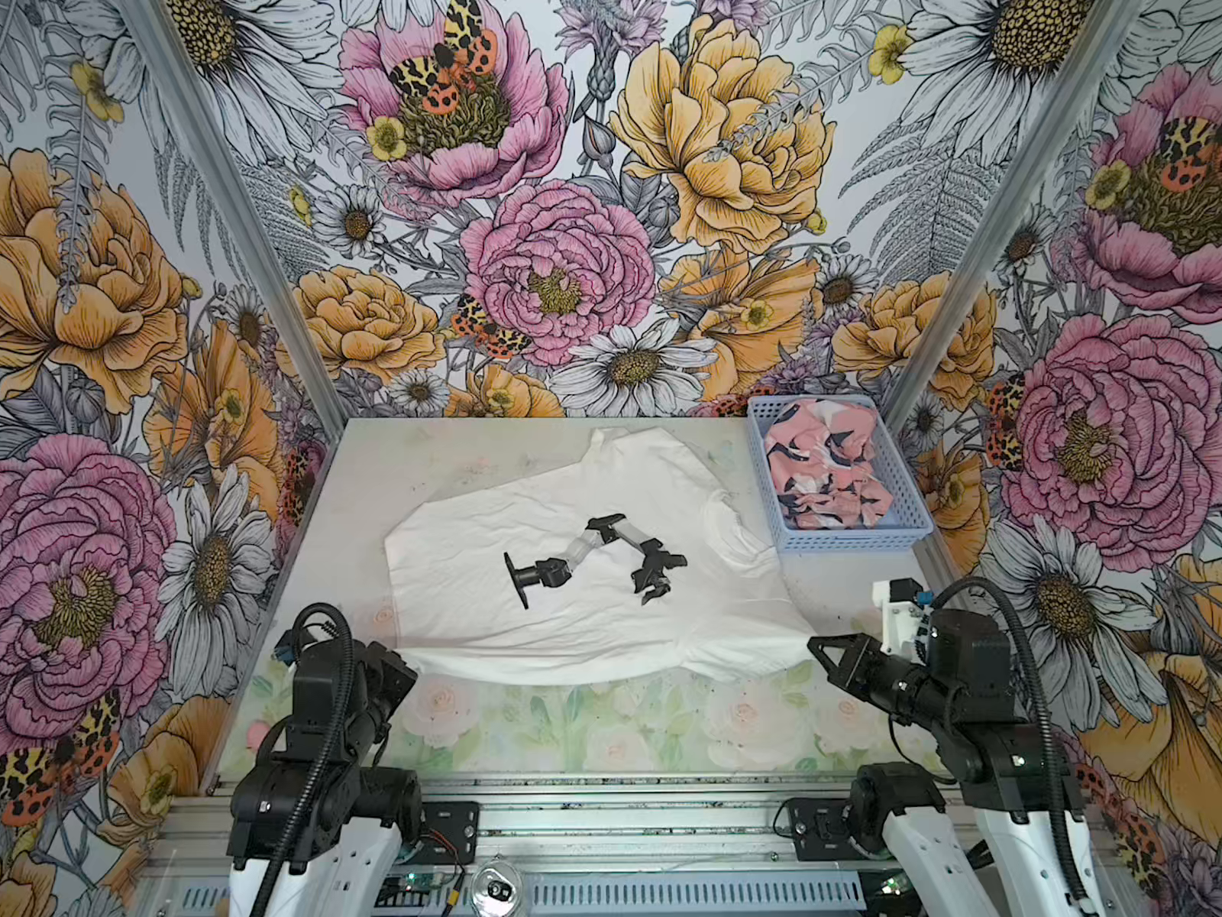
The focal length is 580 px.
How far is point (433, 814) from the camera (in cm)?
76.7
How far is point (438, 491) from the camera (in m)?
1.121
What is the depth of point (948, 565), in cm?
107.3
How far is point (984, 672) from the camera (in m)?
0.527
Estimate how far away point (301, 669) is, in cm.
51.3
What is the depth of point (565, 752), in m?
0.822
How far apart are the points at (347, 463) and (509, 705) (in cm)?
59.3
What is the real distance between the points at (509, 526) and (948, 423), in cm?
85.0
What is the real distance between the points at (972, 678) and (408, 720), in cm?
71.6
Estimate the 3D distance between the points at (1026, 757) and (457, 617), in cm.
74.7
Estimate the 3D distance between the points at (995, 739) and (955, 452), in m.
0.725
